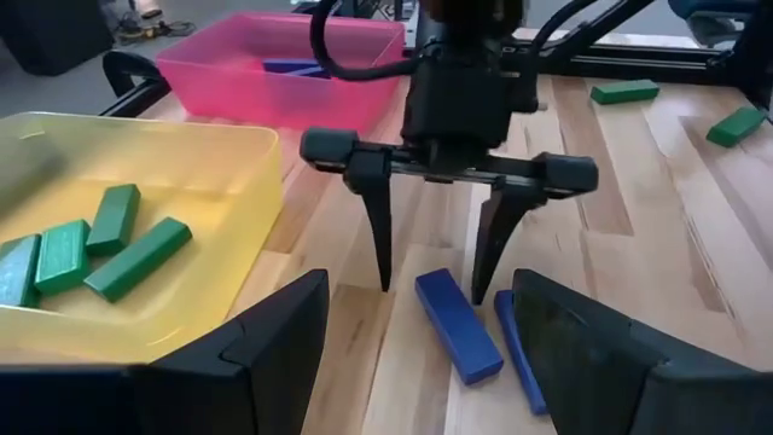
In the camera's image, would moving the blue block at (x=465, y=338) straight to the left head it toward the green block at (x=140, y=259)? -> yes
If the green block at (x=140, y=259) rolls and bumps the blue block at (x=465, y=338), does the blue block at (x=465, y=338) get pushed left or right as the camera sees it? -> right
